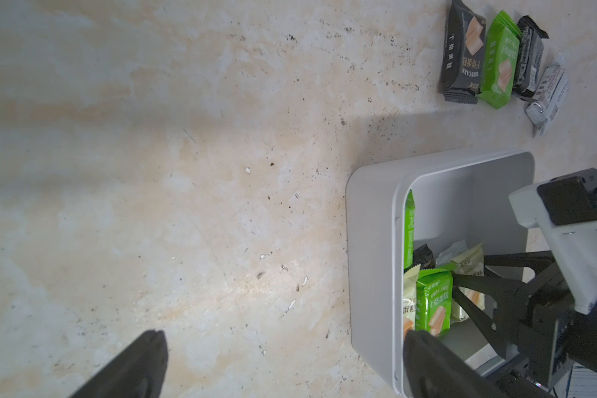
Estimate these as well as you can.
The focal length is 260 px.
### Suppose the green packet near 504,33 and the pale yellow packet near 410,276 swapped spots. In the image, which side of the pale yellow packet near 410,276 would the green packet near 504,33 then be on: right or left?
a) right
b) left
b)

### Would it be false to say the dark packet near 533,33 is to the right of the pale yellow packet near 410,276 from the camera's view?
a) yes
b) no
b)

### If the camera had to dodge the dark packet near 533,33, which way should it dodge, right or left?
a) left
b) right
a)

